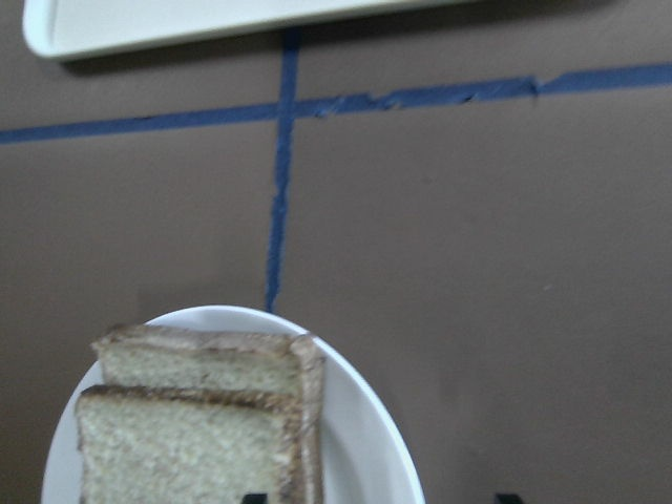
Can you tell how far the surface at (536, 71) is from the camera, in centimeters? The camera is separated from the surface at (536, 71) by 22.8 centimeters.
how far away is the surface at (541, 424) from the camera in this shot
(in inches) The range from the camera to the surface at (541, 424) is 8.2 inches.
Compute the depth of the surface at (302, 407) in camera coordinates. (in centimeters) From the viewpoint of this photo, the surface at (302, 407) is 19.7 centimeters away.
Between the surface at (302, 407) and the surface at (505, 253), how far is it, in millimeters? The real-world distance between the surface at (505, 253) and the surface at (302, 407) is approximately 113 millimeters.
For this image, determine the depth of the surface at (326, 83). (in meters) The depth of the surface at (326, 83) is 0.263 meters.
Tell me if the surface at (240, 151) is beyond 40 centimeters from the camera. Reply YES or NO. NO
